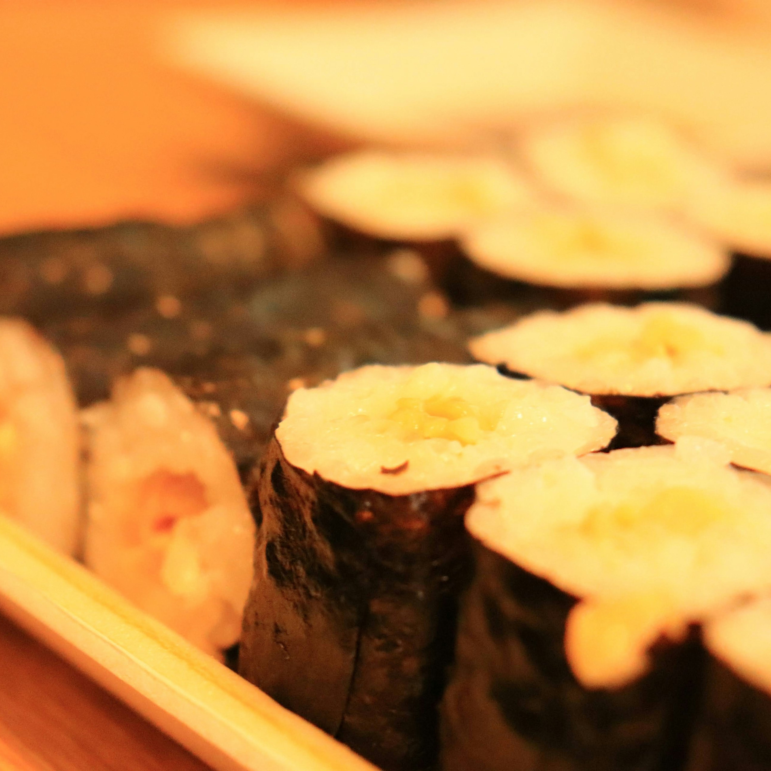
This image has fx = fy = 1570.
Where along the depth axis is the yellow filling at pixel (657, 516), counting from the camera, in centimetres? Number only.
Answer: 11
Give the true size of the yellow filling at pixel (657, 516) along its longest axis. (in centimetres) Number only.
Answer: 1
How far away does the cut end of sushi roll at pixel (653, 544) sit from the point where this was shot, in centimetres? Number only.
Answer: 11
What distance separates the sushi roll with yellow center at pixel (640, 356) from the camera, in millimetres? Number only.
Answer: 141
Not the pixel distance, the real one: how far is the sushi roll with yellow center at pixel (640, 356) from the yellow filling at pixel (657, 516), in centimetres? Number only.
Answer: 3
